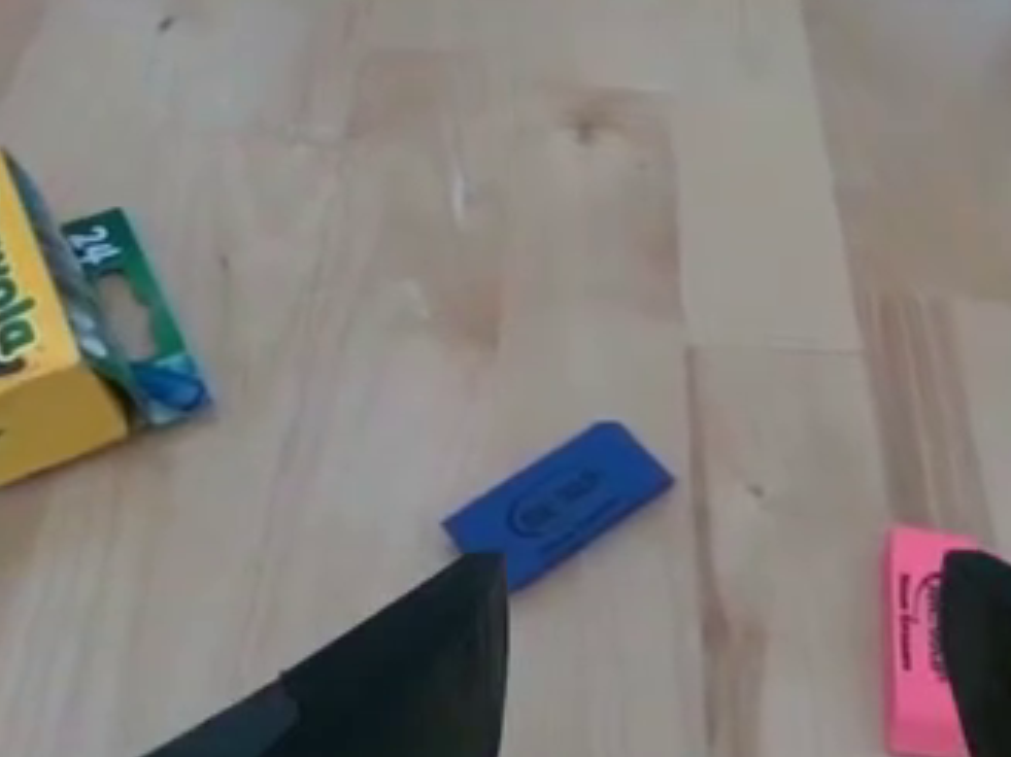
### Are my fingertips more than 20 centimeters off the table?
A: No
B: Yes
A

